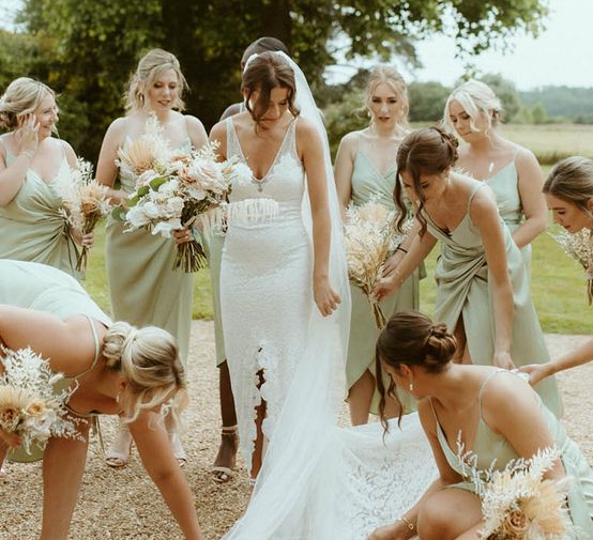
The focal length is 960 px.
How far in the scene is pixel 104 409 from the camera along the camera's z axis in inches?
149

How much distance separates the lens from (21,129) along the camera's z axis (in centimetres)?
561

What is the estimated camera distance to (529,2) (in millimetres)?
16138

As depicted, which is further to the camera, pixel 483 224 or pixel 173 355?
pixel 483 224

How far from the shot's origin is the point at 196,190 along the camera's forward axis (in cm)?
458

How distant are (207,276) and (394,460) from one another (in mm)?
9580

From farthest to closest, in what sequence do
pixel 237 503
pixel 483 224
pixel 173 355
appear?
1. pixel 237 503
2. pixel 483 224
3. pixel 173 355

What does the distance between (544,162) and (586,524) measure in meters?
18.3

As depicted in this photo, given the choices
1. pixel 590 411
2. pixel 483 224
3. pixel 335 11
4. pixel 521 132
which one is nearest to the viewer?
pixel 483 224

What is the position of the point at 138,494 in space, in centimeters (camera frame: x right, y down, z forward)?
(-88, 125, 535)

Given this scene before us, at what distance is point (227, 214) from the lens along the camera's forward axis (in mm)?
4775

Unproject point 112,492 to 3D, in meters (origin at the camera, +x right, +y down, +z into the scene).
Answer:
(-1.03, 1.25, 5.38)

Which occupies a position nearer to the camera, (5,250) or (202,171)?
(202,171)

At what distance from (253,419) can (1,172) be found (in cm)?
215

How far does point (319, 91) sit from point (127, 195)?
15.2m

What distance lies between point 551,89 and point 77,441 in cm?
2197

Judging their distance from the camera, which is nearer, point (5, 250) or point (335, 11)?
point (5, 250)

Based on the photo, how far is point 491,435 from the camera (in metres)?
3.45

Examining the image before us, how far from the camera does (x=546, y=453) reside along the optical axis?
3081mm

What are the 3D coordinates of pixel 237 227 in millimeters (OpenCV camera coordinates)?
(-298, -215, 4801)

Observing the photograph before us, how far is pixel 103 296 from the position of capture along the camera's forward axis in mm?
12006

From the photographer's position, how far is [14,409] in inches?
132

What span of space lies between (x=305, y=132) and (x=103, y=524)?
2256 mm
